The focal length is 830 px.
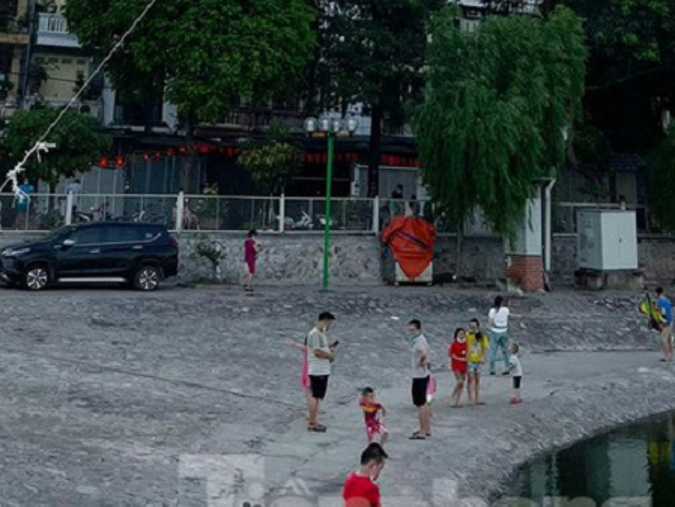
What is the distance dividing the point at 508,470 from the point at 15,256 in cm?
1551

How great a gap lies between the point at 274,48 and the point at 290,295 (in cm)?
925

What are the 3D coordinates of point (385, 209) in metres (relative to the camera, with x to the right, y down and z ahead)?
(1.68, -1.51, 28.62)

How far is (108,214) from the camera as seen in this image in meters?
26.4

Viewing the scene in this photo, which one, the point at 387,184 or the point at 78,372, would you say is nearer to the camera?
the point at 78,372

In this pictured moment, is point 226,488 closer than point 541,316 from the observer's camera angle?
Yes

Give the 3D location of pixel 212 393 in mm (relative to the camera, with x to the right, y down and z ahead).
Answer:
(-2303, 2597, 15918)

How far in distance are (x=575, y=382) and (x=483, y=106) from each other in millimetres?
10112

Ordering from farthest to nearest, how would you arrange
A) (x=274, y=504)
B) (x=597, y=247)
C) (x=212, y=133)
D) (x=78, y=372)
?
(x=212, y=133) > (x=597, y=247) > (x=78, y=372) > (x=274, y=504)

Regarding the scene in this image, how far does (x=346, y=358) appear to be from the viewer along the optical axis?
19.7 metres

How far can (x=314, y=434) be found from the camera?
13.6 meters

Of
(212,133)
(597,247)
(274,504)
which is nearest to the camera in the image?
(274,504)

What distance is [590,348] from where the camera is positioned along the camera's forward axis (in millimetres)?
23583

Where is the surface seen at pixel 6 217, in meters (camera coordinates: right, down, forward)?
(-9.76, -1.10, 25.64)

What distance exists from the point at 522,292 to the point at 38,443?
707 inches

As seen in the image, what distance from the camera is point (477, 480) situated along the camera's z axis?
1223 centimetres

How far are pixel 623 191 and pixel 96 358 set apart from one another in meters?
31.3

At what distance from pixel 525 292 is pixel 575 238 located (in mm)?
5038

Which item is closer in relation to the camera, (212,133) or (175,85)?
(175,85)

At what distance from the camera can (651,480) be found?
1321 cm

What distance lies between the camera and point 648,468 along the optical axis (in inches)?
547

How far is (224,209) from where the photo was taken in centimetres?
2700

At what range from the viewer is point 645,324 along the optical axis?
25.4 meters
